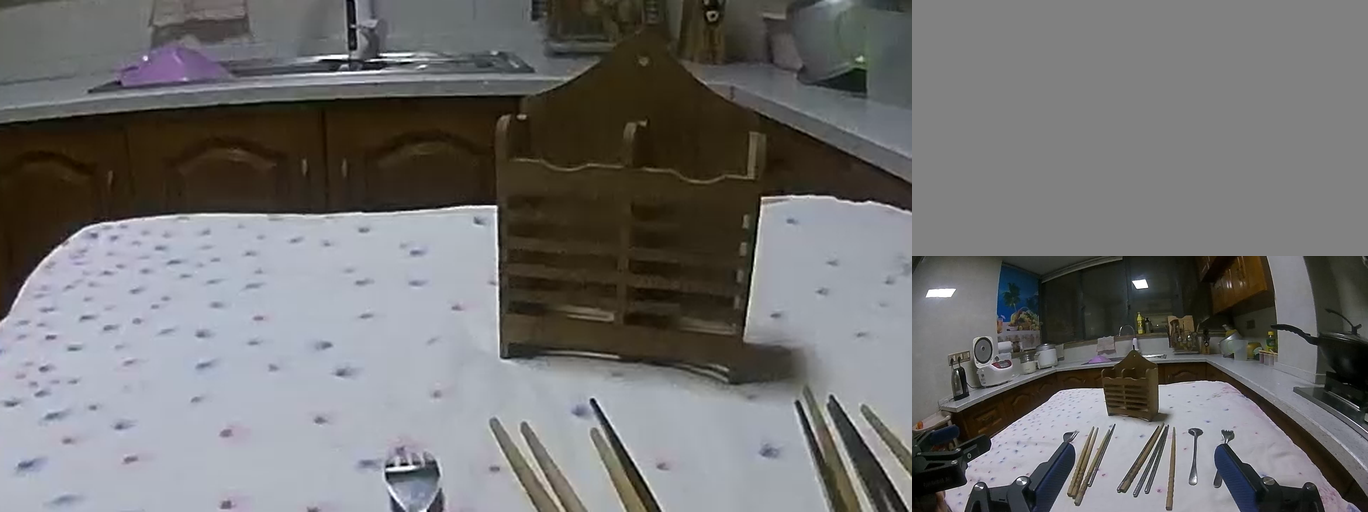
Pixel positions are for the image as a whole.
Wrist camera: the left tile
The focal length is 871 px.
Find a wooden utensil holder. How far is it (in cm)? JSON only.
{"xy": [629, 243], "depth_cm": 45.8}
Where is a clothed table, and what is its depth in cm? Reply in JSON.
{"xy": [223, 398], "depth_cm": 45.6}
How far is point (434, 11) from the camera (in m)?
1.869
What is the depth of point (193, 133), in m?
1.454
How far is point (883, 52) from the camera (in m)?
1.207
